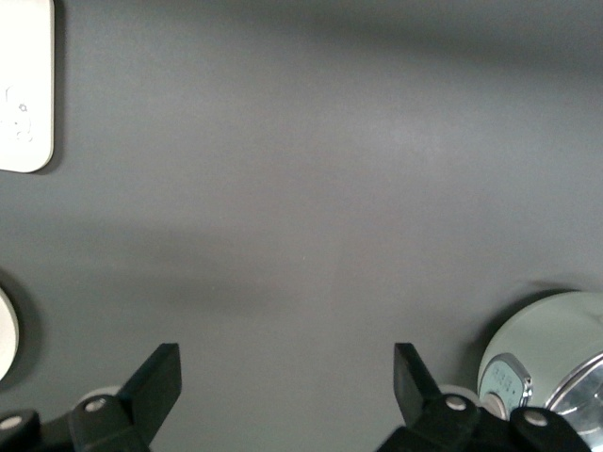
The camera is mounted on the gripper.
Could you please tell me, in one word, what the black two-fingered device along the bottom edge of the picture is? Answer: Gripper
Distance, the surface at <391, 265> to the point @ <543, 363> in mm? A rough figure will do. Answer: 191mm
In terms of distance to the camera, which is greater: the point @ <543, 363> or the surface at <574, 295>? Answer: the surface at <574, 295>
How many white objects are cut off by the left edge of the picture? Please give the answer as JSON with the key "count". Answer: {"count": 2}
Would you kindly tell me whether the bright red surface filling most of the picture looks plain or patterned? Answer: The surface is actually grey rather than bright red, and it looks plain.
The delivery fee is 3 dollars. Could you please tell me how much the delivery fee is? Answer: The delivery fee is 3 dollars.
